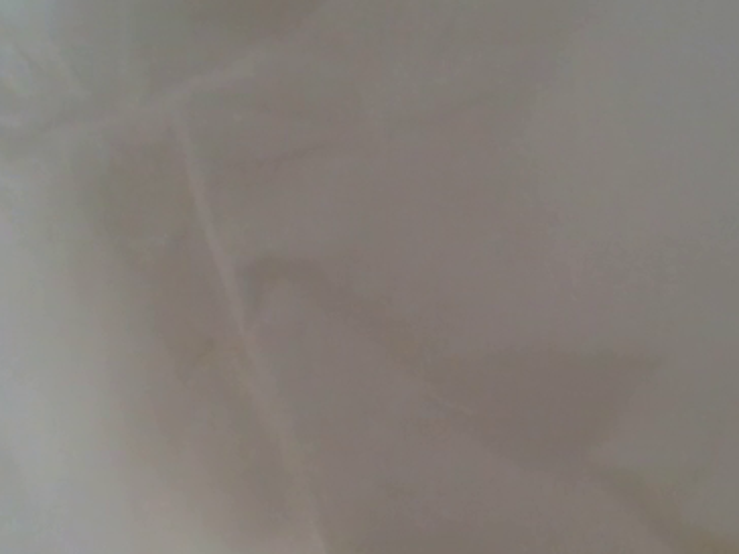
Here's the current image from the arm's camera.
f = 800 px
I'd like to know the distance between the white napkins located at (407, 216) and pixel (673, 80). About 3.5 centimetres, straight-line.
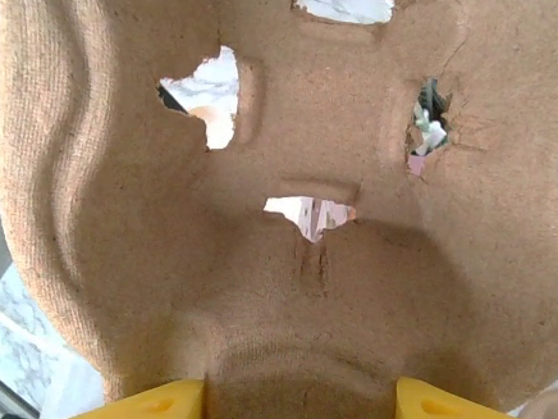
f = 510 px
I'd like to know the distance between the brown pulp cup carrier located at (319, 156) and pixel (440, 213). About 2.9 centimetres, straight-line.
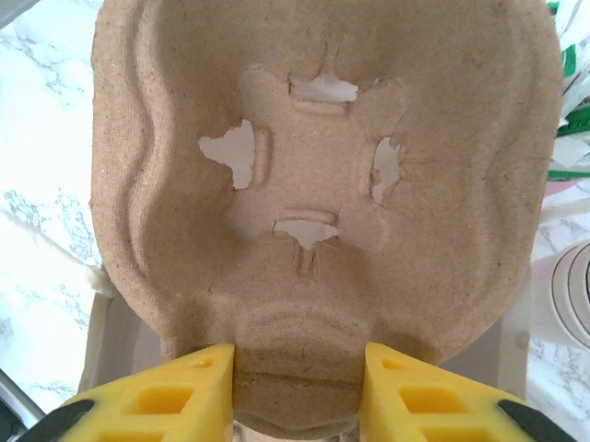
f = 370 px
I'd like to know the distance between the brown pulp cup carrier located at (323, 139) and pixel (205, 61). About 4.0 centimetres, straight-line.
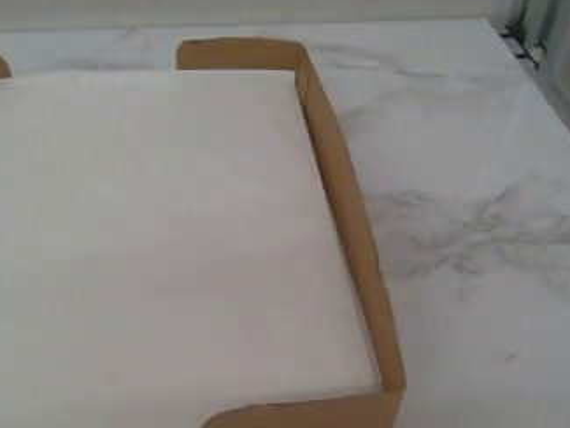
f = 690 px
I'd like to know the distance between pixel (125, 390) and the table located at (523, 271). About 19.8 centimetres, straight-line.
